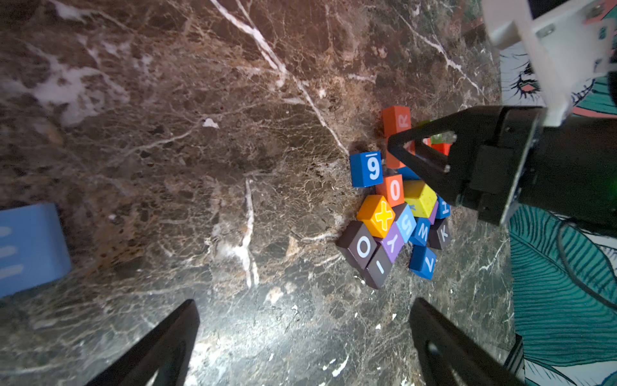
the blue block at (423, 261) broader than 2 centimeters
Yes or no?
Yes

If I'm looking through this camera, how far away is the blue block at (423, 261) (centimeters)? Digits only.
25.8

